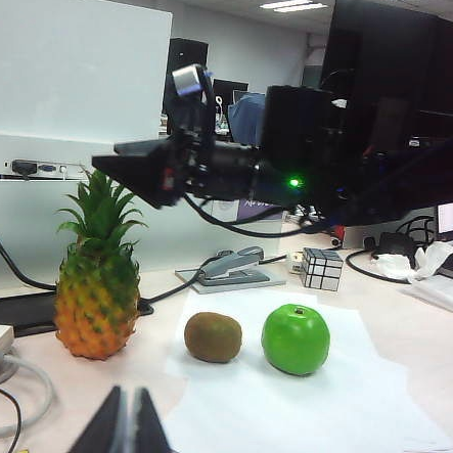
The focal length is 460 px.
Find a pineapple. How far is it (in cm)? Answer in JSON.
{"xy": [97, 299], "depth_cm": 51.6}
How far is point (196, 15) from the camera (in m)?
6.577
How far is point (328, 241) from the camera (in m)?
1.141
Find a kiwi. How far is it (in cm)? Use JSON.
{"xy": [213, 334], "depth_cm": 54.8}
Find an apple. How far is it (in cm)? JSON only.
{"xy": [295, 330], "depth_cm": 53.6}
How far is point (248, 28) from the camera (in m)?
6.657
